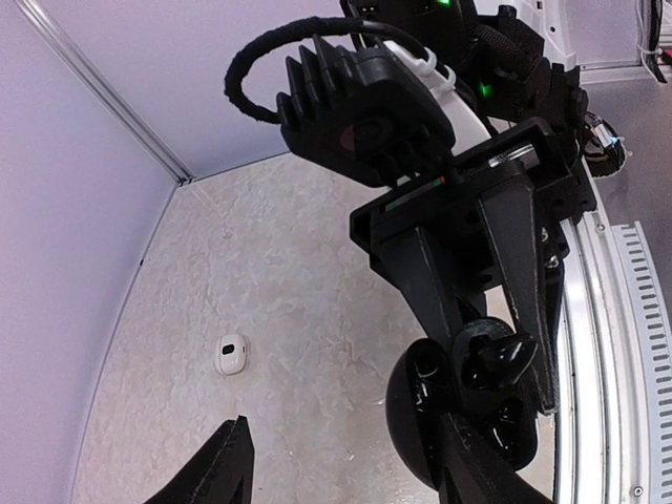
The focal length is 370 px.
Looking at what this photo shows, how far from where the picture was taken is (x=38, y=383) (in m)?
0.472

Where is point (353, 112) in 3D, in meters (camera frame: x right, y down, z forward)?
(0.004, -0.034, 0.085)

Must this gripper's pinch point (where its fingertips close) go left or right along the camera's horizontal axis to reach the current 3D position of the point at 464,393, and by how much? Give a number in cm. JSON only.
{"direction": "right", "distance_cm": 3.4}

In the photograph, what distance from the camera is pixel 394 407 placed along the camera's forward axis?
0.325ft

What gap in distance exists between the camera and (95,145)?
2.103ft

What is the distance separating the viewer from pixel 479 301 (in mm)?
152

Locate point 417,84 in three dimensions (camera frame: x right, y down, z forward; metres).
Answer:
(0.021, -0.045, 0.090)

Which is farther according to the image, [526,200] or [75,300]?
[75,300]

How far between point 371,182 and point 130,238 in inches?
29.54

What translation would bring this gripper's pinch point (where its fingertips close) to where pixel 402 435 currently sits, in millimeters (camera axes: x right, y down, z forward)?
(17, 1, 1)

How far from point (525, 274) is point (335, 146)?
72 mm

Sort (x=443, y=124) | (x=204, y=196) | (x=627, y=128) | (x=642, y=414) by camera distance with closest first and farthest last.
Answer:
(x=443, y=124) < (x=642, y=414) < (x=627, y=128) < (x=204, y=196)

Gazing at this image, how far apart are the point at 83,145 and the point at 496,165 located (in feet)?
2.550

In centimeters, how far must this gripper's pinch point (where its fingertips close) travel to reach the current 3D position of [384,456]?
27.3

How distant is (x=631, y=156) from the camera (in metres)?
0.364

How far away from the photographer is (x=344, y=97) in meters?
0.080

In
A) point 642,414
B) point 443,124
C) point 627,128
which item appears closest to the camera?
point 443,124

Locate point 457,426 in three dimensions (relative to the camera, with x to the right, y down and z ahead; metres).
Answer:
(0.030, 0.044, 0.083)

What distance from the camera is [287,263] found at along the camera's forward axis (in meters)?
0.516

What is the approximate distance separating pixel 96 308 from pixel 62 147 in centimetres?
32.5

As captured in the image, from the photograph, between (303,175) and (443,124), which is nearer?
(443,124)

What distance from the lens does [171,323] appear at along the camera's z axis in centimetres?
55.4

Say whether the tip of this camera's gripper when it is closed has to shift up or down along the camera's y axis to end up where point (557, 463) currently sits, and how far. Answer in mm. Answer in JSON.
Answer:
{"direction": "down", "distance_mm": 134}

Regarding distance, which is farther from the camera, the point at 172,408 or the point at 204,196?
the point at 204,196

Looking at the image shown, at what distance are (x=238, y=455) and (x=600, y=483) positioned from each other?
1.046 feet

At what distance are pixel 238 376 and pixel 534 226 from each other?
1.371ft

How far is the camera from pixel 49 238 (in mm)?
539
